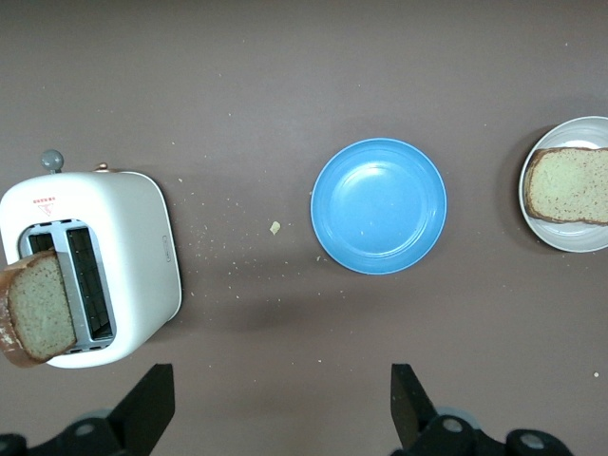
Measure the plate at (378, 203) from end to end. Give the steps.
True size ≈ 19.9 cm
Edge pixels: (378, 138), (378, 274)
Apparent size = 274 - 138 = 136 px
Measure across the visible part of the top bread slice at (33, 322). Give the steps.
True size ≈ 10.3 cm
Edge pixels: (19, 261), (43, 362)
Apparent size = √((43 - 19)² + (362 - 261)²) = 104 px
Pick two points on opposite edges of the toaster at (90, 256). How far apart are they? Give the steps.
True size ≈ 21.4 cm
Edge pixels: (72, 172), (114, 360)
Apparent size = √((114 - 72)² + (360 - 172)²) = 193 px
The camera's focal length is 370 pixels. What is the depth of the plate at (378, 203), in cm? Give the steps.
Depth = focal length · true size / apparent size = 370 · 19.9 / 136 = 54.1 cm
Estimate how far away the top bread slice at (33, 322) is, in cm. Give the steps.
Depth = focal length · true size / apparent size = 370 · 10.3 / 104 = 36.6 cm
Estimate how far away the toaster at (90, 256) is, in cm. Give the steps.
Depth = focal length · true size / apparent size = 370 · 21.4 / 193 = 41.0 cm
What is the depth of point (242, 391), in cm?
59.4
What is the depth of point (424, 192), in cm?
54.1
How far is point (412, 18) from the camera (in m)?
0.523
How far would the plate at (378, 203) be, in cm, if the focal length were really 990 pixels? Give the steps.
Depth = focal length · true size / apparent size = 990 · 19.9 / 136 = 144.9 cm
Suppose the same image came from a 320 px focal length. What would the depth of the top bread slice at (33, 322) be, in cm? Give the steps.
Depth = focal length · true size / apparent size = 320 · 10.3 / 104 = 31.7 cm
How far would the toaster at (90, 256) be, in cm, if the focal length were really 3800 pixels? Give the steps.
Depth = focal length · true size / apparent size = 3800 · 21.4 / 193 = 421.3 cm
